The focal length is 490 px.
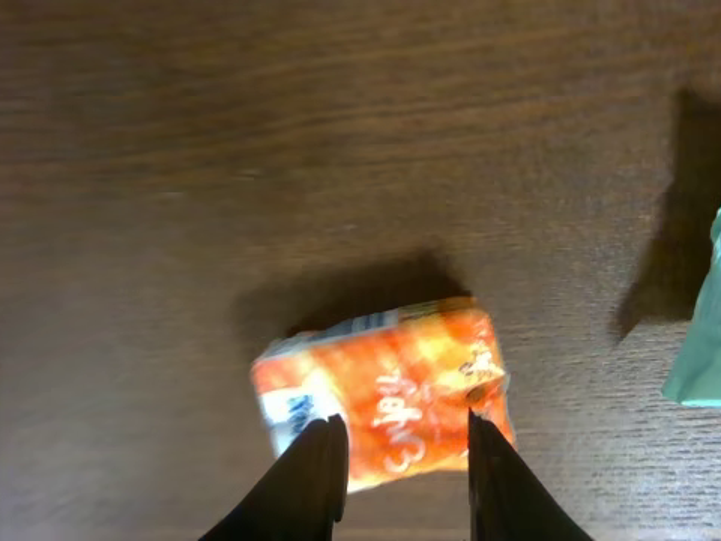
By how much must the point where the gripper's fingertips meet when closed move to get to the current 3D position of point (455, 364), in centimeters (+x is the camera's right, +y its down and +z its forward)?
(2.2, -0.7, 4.9)

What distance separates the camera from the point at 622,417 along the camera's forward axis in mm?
167

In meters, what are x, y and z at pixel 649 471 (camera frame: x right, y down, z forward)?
(0.104, 0.073, 0.168)

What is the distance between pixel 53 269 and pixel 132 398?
5.7 centimetres

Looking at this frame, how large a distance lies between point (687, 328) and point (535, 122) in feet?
0.286

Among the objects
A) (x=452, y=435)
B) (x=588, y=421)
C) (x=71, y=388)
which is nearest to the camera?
(x=452, y=435)

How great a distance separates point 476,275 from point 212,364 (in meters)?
0.104

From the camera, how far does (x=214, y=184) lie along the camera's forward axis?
175mm

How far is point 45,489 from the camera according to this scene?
0.686ft

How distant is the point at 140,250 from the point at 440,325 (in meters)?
0.115

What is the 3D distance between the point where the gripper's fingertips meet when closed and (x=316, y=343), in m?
0.063

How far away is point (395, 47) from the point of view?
15.8 centimetres

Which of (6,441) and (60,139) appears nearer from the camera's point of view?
(60,139)

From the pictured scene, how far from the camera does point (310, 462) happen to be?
0.075 m

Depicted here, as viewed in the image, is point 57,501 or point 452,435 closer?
point 452,435

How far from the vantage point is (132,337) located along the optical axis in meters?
0.191

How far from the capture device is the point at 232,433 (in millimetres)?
192

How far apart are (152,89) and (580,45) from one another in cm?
14.4

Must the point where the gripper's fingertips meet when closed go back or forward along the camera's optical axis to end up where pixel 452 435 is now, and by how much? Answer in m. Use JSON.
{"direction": "forward", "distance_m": 0.051}

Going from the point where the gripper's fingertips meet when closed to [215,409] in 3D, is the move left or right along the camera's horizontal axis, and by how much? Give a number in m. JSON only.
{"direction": "left", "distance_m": 0.062}

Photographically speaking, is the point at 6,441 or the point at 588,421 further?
the point at 6,441

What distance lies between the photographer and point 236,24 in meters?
0.165

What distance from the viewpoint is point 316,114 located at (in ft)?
0.544

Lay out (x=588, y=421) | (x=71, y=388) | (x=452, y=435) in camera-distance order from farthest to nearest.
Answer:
1. (x=71, y=388)
2. (x=588, y=421)
3. (x=452, y=435)

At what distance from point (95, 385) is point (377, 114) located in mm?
150

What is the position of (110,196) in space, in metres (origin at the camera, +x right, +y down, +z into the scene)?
(-0.090, -0.027, 0.182)

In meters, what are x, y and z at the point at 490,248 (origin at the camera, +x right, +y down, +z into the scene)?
(0.045, -0.007, 0.164)
